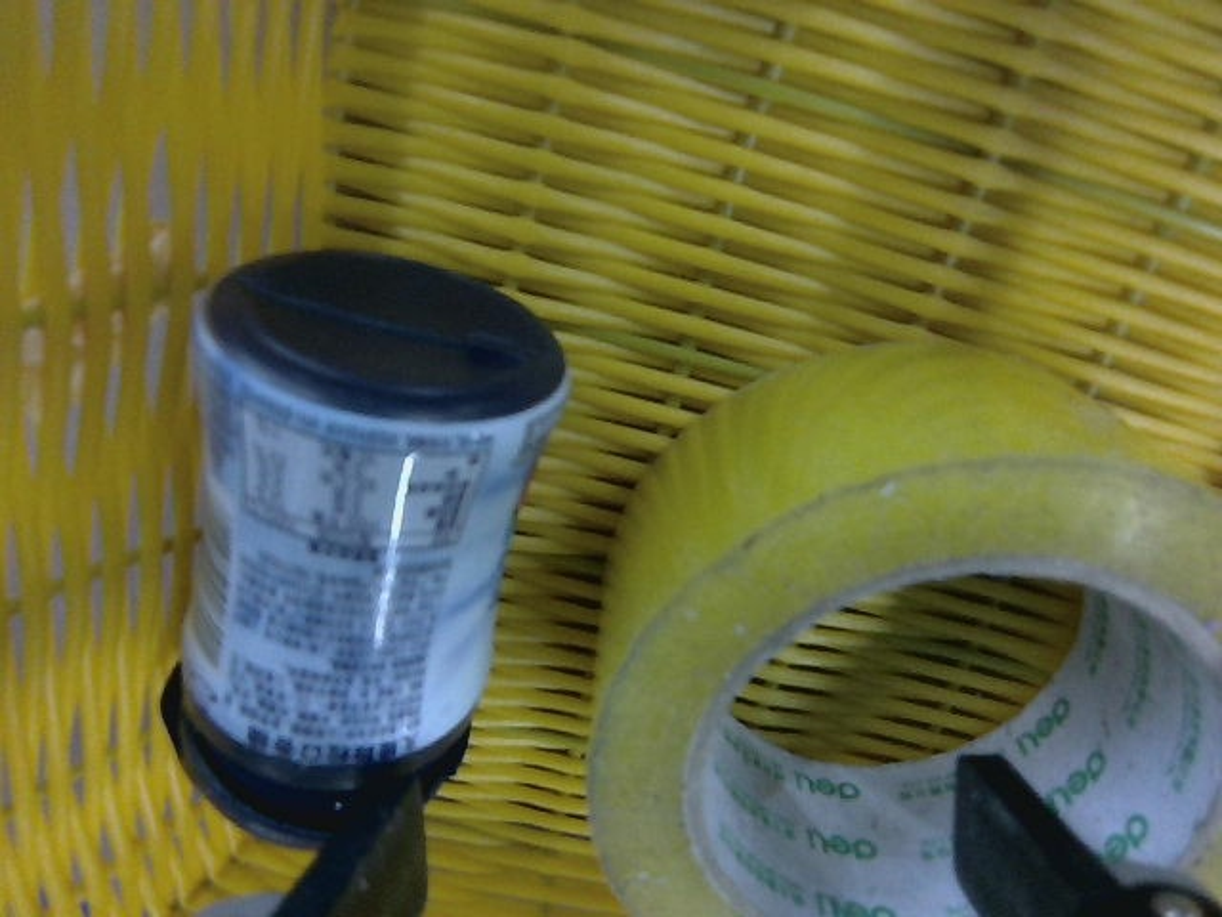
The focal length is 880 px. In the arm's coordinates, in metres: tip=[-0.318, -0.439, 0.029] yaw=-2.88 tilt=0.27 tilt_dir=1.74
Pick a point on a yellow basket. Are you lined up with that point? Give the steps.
Yellow basket: pixel (728, 191)
Where the gripper would land: (682, 784)
Error right in the picture ≈ 0.008 m
Error up in the picture ≈ 0.102 m
Picture right, in the arm's axes = (cos(yaw), sin(yaw)) = (cos(-2.88), sin(-2.88)) = (-0.966, -0.259)
Picture up, in the arm's axes = (-sin(yaw), cos(yaw)) = (0.259, -0.966)
Move = error right · picture right + error up · picture up = 0.008 · (-0.966, -0.259) + 0.102 · (0.259, -0.966) = (0.019, -0.101) m
New position = tip + move = (-0.318, -0.439) + (0.019, -0.101) = (-0.299, -0.540) m
Length of the move = √(0.019² + (-0.101)²) = 0.103 m
Lined up (within 0.02 m)? 0.103 ≥ 0.02, so no
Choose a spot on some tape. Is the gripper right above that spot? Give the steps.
Tape: pixel (871, 469)
Where the gripper would land: (682, 784)
Error right in the picture ≈ 0.023 m
Error up in the picture ≈ 0.069 m
Picture right, in the arm's axes = (cos(yaw), sin(yaw)) = (cos(-2.88), sin(-2.88)) = (-0.966, -0.259)
Picture up, in the arm's axes = (-sin(yaw), cos(yaw)) = (0.259, -0.966)
Move = error right · picture right + error up · picture up = 0.023 · (-0.966, -0.259) + 0.069 · (0.259, -0.966) = (-0.004, -0.073) m
New position = tip + move = (-0.318, -0.439) + (-0.004, -0.073) = (-0.322, -0.512) m
Length of the move = √((-0.004)² + (-0.073)²) = 0.073 m
Lined up (within 0.02 m)? 0.073 ≥ 0.02, so no
